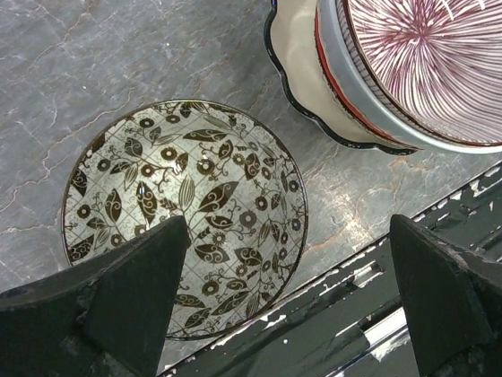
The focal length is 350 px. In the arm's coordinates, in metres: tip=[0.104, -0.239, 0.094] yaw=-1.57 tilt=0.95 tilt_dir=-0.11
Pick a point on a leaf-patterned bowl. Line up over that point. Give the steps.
Leaf-patterned bowl: pixel (195, 159)
Spot straight below the gripper: (273, 218)
Error right in the image ≈ -0.046 m
Error up in the image ≈ 0.035 m
Image right, in the arm's axes = (cos(yaw), sin(yaw)) = (cos(-1.57), sin(-1.57)) = (0.001, -1.000)
Image up, in the arm's axes = (-sin(yaw), cos(yaw)) = (1.000, 0.001)
Move = error right × image right + error up × image up = -0.046 × (0.001, -1.000) + 0.035 × (1.000, 0.001) = (0.035, 0.046) m
New position = tip + move = (0.104, -0.239) + (0.035, 0.046) = (0.139, -0.193) m
Distance to move = √(0.035² + 0.046²) = 0.058 m
Lined up before the move (within 0.02 m)? 0.058 ≥ 0.02, so no
